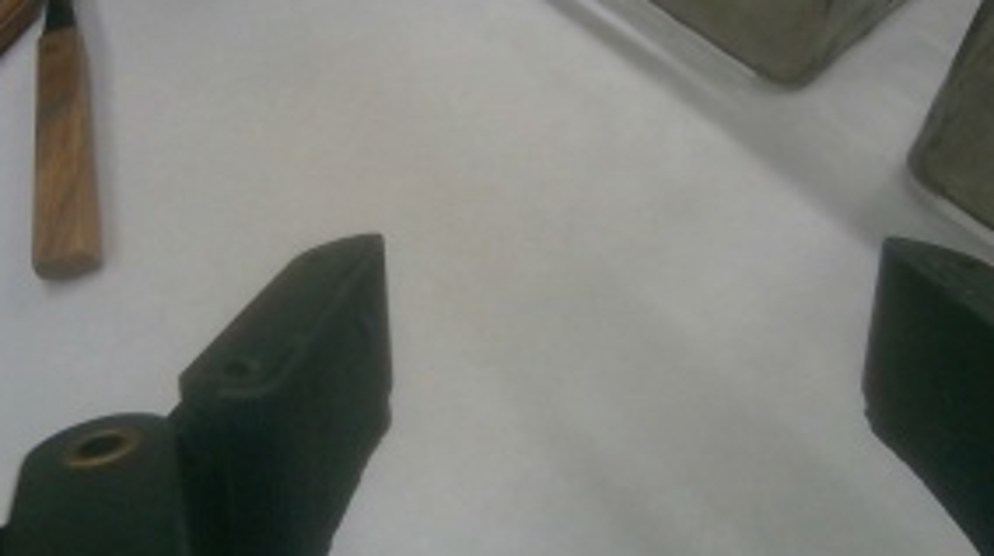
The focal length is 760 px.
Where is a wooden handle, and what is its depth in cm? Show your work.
Pixel: (68, 211)
Endpoints: (36, 153), (92, 153)
Span in the image = 92 - 36 = 56 px
True span ≈ 1.6 cm
Distance = focal length × true span / span in the image = 760 × 1.6 / 56 = 21.7 cm
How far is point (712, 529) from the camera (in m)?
0.17
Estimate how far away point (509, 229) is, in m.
0.21
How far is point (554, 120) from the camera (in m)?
0.23
